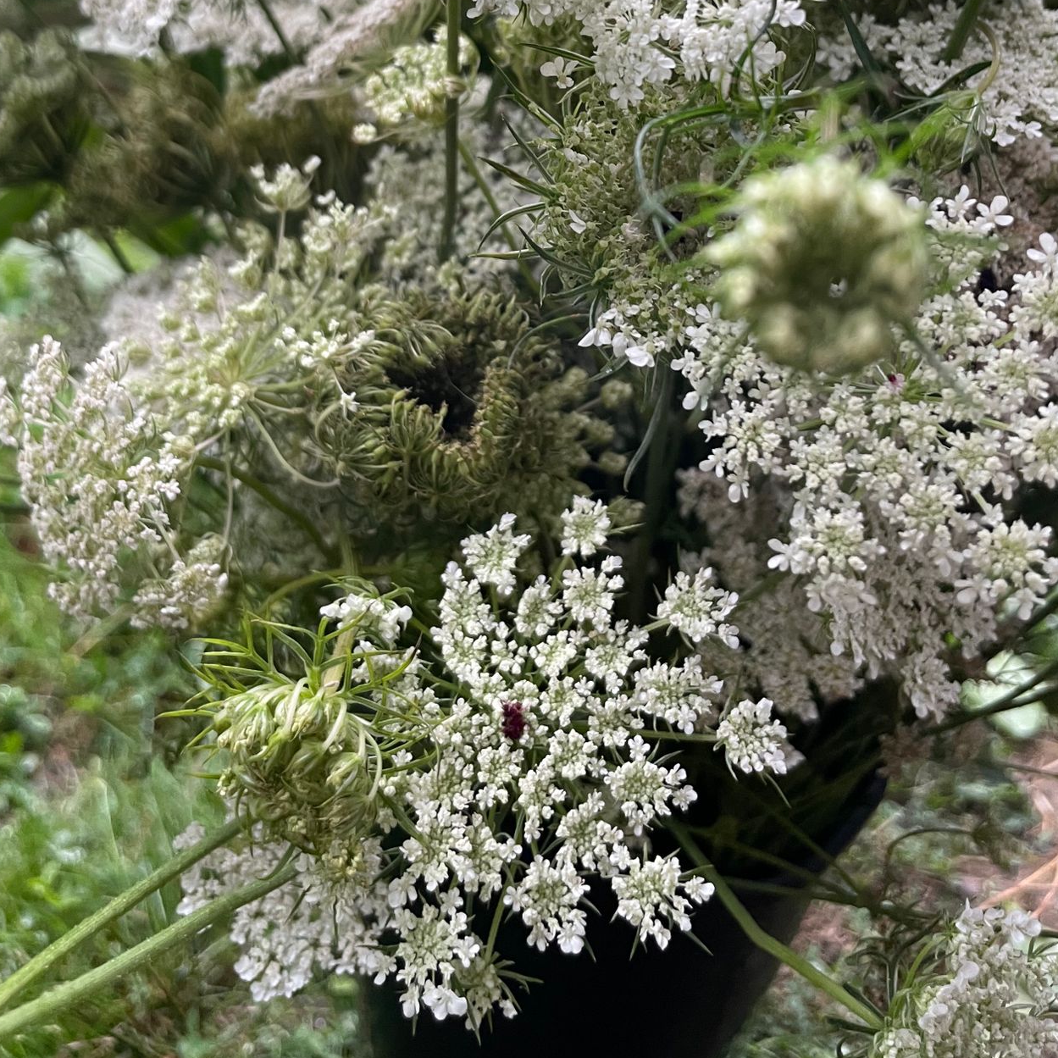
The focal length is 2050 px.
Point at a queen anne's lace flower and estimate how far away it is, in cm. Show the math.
Pixel: (479, 777)
Edge pixels: (189, 909), (733, 599)
Span in pixels = √((733 − 189)² + (909 − 599)²) = 626 px
Physical span ≈ 9.2 cm
Distance = focal length × physical span / span in pixels = 2050 × 9.2 / 626 = 30.1 cm
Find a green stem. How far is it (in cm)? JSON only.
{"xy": [450, 65], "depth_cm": 33.1}
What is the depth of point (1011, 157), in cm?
32.3
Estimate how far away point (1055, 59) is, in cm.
31.4
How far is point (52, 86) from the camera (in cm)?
38.4
